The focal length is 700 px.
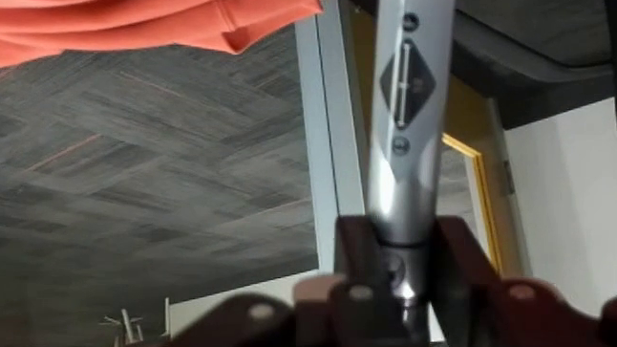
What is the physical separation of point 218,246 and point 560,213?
2.136 meters

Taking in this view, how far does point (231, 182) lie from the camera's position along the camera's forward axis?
3.029 meters

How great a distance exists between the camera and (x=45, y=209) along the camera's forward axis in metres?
3.173

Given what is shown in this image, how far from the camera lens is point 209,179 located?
2982mm

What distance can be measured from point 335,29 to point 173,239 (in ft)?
7.341

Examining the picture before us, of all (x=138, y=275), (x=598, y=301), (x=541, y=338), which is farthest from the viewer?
(x=138, y=275)

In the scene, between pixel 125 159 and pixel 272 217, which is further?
pixel 272 217

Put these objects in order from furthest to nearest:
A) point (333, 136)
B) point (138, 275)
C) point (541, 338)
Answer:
point (138, 275), point (333, 136), point (541, 338)

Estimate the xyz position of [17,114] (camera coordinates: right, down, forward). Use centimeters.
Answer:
(-95.1, -19.4, 224.7)

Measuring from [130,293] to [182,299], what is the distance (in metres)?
0.464

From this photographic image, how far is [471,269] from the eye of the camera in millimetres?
141

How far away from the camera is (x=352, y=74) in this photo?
5.883ft

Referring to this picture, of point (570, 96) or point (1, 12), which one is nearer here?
point (1, 12)

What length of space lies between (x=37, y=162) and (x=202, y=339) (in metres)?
2.731

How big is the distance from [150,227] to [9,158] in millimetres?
1084

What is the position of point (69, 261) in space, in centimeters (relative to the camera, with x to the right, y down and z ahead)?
(-140.1, 51.4, 401.9)

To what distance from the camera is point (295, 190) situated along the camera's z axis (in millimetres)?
3203

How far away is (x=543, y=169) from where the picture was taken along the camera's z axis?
97.57 inches

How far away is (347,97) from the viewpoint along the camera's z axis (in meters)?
1.744

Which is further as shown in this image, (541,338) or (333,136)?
(333,136)

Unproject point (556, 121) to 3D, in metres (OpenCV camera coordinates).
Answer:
(0.858, -0.179, 2.492)

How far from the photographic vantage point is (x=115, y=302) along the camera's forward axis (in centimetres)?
506.4

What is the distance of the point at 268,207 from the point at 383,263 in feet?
10.782
